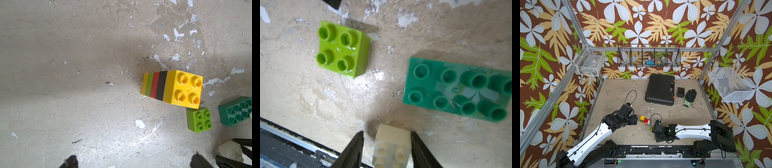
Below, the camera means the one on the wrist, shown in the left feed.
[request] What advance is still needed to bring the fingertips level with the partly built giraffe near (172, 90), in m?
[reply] The partly built giraffe near (172, 90) is 0.066m ahead.
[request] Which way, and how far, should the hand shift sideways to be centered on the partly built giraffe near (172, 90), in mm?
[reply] My estimate is 33mm to the right.
